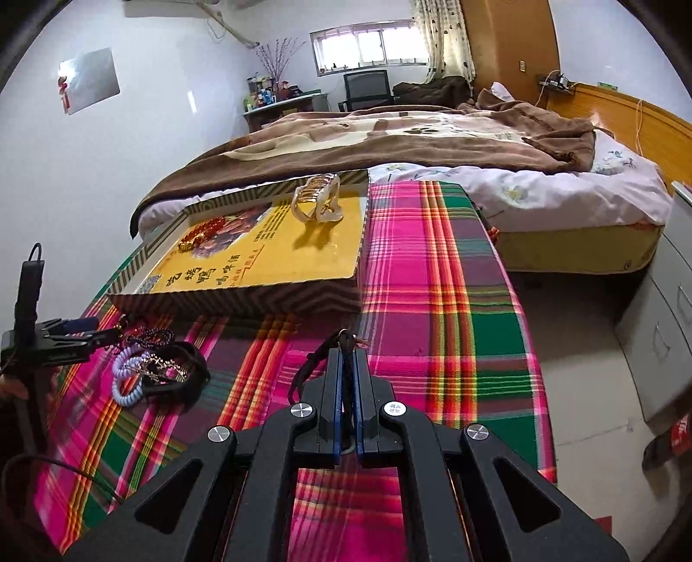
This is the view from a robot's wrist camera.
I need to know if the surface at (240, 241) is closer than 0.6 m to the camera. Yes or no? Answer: Yes.
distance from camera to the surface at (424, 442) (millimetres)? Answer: 61 mm.
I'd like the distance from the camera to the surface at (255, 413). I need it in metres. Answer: 0.149 m.
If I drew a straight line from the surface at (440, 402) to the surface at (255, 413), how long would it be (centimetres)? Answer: 11.3 cm.
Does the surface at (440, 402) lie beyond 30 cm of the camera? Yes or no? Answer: No.
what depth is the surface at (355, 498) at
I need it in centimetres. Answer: 10.4 cm.
